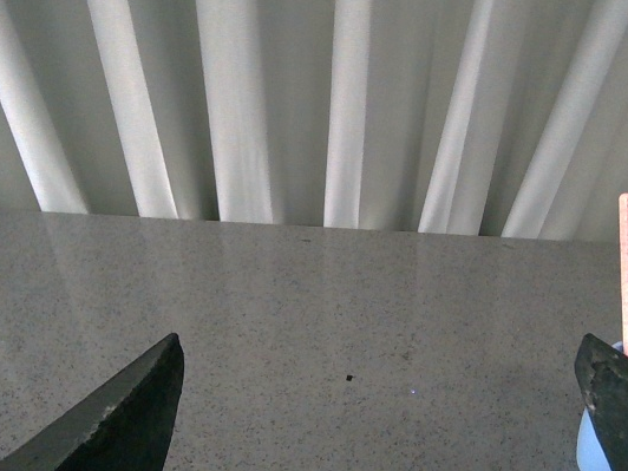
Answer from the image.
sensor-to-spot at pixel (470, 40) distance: 51.7 centimetres
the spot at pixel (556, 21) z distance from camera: 53.4 centimetres
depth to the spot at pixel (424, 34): 55.5 centimetres
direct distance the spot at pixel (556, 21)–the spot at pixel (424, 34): 15.0 centimetres
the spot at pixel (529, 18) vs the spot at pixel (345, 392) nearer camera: the spot at pixel (345, 392)
